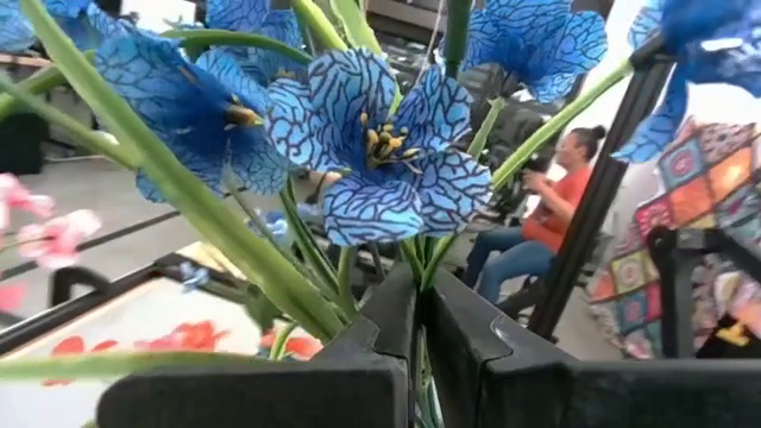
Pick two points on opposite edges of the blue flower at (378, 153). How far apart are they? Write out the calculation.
True size ≈ 4.4 cm
Edge pixels: (351, 50), (400, 238)
Size in the image = √((400 − 351)² + (238 − 50)²) = 194 px
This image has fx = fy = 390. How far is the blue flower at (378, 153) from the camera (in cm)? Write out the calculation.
Depth = focal length × true size / size in the image = 390 × 4.4 / 194 = 8.8 cm
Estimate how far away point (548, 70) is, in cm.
11.2
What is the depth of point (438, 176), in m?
0.088
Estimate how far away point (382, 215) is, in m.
0.081
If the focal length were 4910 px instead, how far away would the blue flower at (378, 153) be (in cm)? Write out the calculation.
Depth = focal length × true size / size in the image = 4910 × 4.4 / 194 = 111.4 cm
